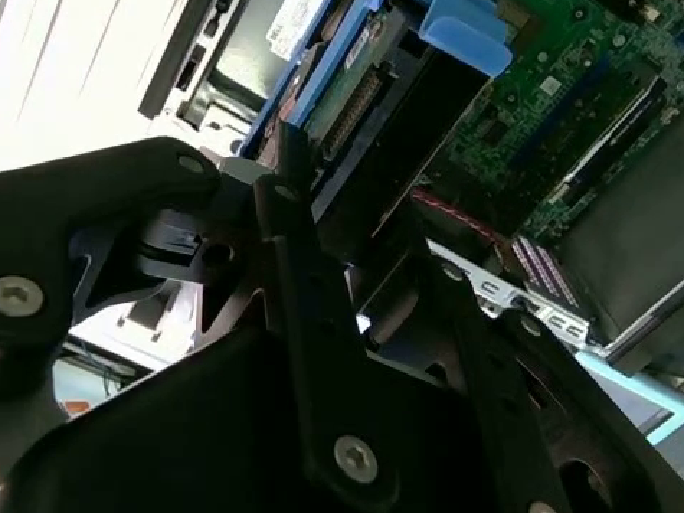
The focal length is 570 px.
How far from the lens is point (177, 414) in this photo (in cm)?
6.8

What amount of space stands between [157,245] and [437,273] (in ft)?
0.18

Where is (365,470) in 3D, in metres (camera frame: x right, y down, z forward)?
(0.003, 0.024, 0.067)

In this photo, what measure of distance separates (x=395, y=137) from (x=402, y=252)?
26 millimetres

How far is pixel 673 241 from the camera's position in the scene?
409 mm

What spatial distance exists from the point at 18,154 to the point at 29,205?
0.48m

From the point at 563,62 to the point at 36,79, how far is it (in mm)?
422

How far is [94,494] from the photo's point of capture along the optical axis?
56 mm

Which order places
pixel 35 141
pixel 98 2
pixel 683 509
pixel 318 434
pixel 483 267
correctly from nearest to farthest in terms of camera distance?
pixel 318 434
pixel 683 509
pixel 483 267
pixel 98 2
pixel 35 141

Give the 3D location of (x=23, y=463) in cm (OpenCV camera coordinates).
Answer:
(-3.2, 2.1, 5.7)

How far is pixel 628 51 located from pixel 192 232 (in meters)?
0.44

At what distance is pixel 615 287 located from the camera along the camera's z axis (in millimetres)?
441

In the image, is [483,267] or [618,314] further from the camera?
[618,314]

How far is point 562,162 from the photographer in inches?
16.58

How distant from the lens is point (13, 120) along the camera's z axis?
0.46 meters

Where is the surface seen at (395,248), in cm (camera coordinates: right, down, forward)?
(1.2, -0.2, 13.3)

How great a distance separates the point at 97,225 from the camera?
85mm

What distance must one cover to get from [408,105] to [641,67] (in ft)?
1.15

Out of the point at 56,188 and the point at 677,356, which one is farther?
the point at 677,356

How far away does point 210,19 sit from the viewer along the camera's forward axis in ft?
0.89

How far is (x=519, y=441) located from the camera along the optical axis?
0.08m

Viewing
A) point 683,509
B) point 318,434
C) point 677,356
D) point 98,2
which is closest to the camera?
point 318,434

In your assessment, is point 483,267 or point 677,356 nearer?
point 483,267
